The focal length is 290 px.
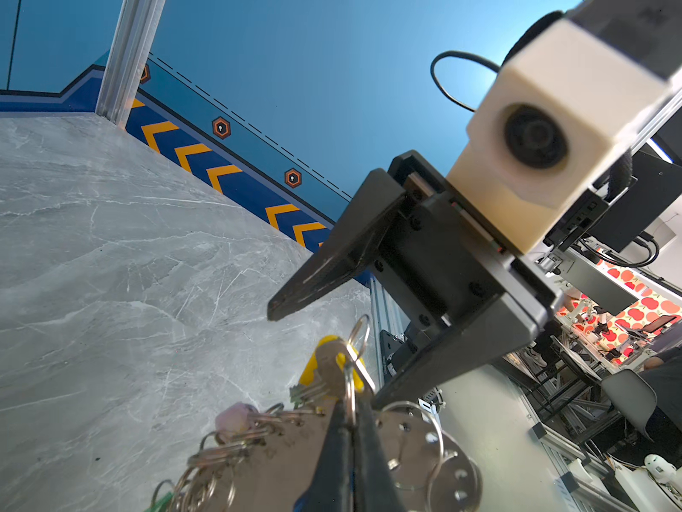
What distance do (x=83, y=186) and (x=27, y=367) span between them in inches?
11.37

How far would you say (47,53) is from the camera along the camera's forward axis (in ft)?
1.646

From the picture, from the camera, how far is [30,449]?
0.221m

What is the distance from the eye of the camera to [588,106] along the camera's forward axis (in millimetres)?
61

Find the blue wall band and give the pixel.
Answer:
(250, 190)

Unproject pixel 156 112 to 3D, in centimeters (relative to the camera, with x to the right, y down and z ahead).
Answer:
(-42.9, -31.4, 68.2)

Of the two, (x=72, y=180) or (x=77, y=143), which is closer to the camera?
(x=72, y=180)

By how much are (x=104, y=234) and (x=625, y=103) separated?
0.511m

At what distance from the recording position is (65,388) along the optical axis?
25.8cm

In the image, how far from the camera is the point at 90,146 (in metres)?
0.521

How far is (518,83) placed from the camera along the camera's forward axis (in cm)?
6.9

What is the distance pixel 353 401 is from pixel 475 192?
0.344 feet

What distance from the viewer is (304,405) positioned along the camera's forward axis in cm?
11.2

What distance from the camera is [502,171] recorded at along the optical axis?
90 mm

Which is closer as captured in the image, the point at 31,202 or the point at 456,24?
the point at 31,202

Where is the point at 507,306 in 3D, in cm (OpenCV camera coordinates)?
(6.8, 1.9, 11.4)

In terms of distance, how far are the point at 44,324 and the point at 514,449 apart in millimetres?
801

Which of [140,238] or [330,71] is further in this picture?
[330,71]
